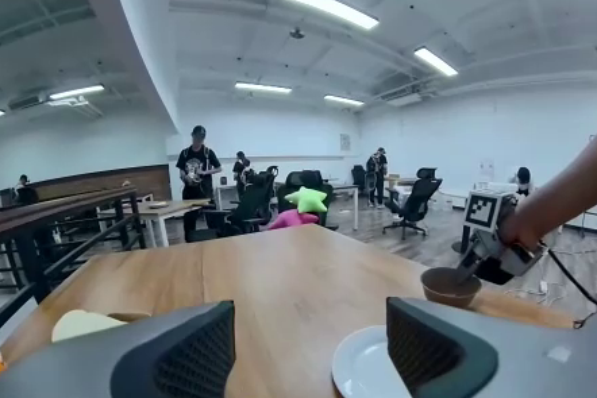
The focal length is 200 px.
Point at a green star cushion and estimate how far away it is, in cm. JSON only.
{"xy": [309, 200], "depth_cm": 167.5}
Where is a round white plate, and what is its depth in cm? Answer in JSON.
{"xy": [366, 378], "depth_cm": 21.1}
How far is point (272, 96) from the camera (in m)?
5.557
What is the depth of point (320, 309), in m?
0.371
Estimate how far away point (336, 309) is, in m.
0.369
